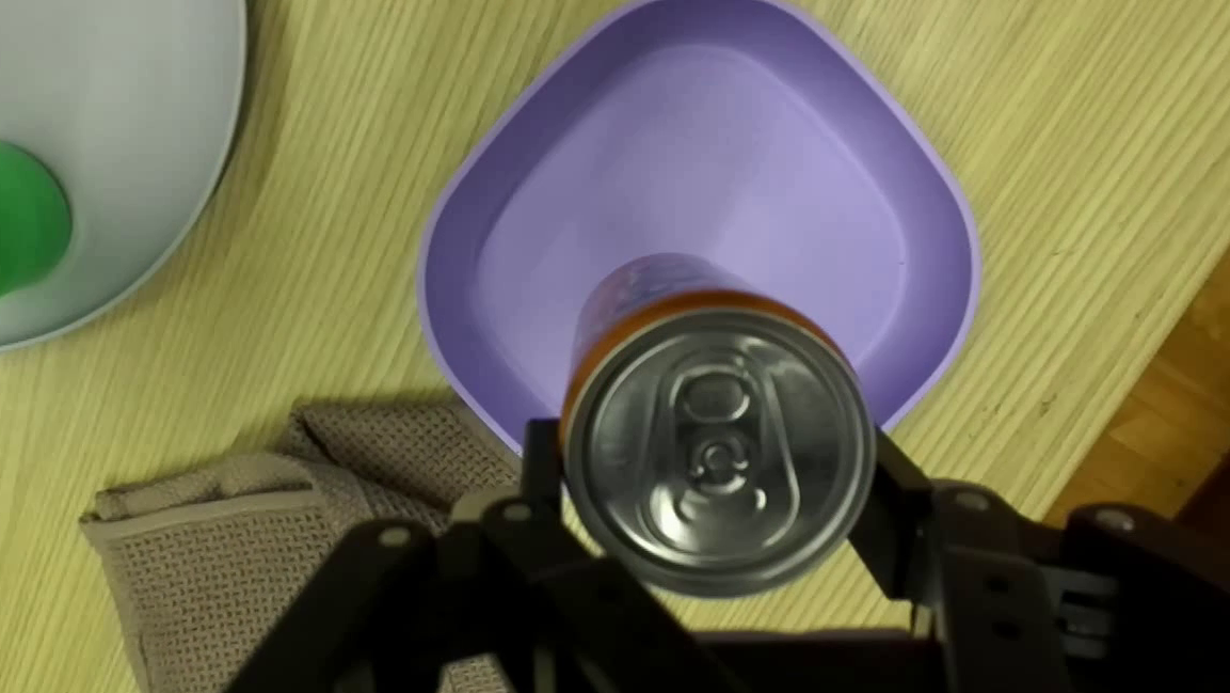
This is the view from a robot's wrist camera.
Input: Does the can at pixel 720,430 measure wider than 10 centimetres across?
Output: No.
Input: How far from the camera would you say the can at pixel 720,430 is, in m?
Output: Roughly 0.144 metres.
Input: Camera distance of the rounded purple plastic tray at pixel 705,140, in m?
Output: Roughly 0.302 metres.
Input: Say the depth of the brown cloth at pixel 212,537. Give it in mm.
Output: Roughly 326 millimetres.
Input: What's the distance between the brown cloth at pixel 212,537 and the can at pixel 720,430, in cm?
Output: Roughly 25.7 centimetres.
